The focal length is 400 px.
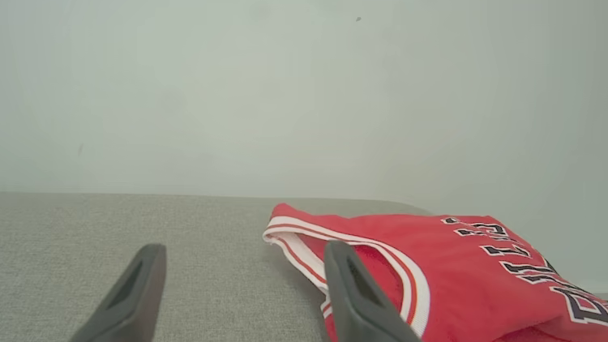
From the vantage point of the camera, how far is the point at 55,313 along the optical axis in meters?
0.236

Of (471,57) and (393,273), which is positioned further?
(471,57)

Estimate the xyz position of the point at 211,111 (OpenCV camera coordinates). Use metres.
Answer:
(-0.134, -0.086, 0.592)

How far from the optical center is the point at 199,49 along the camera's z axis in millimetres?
563

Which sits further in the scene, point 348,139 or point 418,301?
point 348,139

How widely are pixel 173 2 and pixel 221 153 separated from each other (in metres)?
0.207

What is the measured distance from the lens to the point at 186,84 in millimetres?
572

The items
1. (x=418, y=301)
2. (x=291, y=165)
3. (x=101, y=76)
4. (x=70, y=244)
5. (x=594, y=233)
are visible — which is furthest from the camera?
(x=594, y=233)

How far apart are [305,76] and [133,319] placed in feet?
1.838

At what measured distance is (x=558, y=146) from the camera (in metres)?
0.755

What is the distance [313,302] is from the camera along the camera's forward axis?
0.967ft

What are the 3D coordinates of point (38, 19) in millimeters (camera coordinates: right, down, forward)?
(-335, -193, 503)

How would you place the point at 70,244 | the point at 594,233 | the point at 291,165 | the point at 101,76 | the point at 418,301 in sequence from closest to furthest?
the point at 418,301 → the point at 70,244 → the point at 101,76 → the point at 291,165 → the point at 594,233

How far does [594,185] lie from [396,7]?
1.734ft

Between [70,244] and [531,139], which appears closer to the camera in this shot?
[70,244]

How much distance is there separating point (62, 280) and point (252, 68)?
0.402 metres

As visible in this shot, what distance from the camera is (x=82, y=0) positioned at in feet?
1.674

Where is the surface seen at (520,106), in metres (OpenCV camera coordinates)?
(0.350, -0.101, 0.710)

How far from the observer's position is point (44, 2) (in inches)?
19.70

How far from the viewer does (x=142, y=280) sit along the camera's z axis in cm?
8.5

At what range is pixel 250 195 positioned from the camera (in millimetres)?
647

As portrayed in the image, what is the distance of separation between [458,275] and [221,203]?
0.271 meters

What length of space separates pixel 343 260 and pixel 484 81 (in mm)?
655
